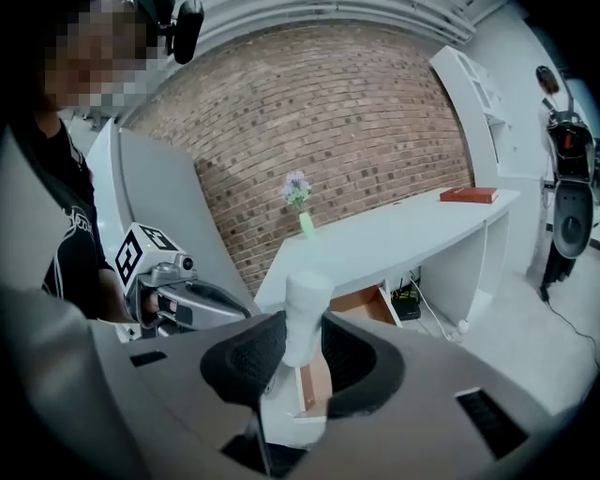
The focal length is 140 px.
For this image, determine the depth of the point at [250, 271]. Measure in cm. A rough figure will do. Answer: about 101 centimeters
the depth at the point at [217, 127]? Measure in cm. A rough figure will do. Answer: about 74 centimeters
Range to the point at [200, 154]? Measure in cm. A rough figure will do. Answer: about 78 centimeters
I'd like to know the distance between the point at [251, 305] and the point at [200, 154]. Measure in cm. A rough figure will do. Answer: about 115 centimeters
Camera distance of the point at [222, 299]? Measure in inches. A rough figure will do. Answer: about 7 inches
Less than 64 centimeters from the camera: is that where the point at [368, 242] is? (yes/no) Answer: yes
